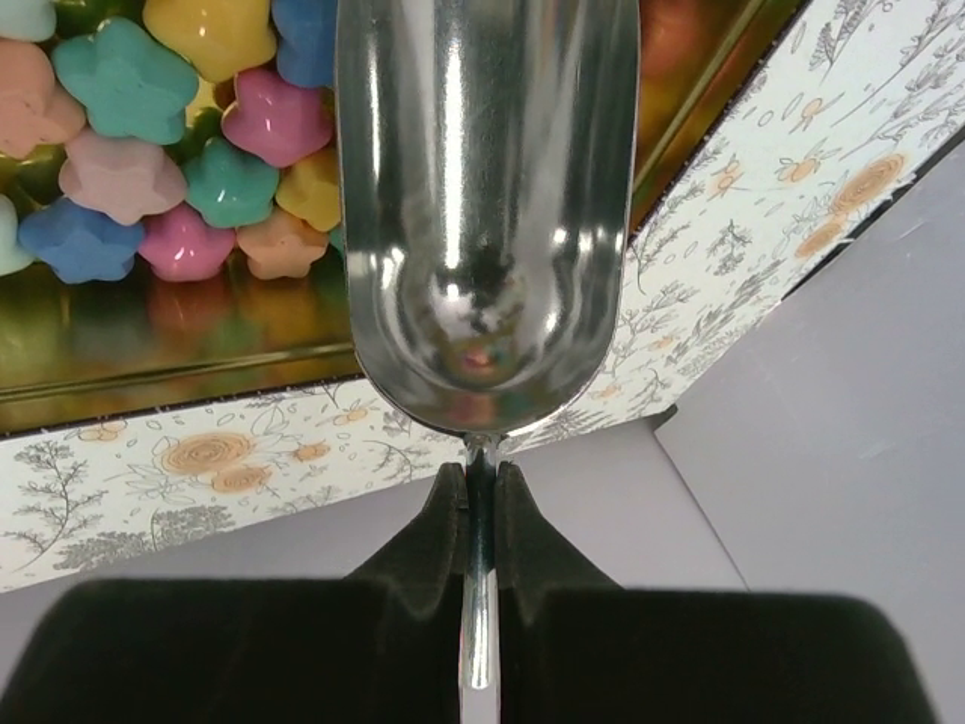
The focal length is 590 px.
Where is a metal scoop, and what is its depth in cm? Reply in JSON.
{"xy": [487, 112], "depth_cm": 11.3}
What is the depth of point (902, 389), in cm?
37.7
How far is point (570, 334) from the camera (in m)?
0.13
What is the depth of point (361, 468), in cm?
33.5
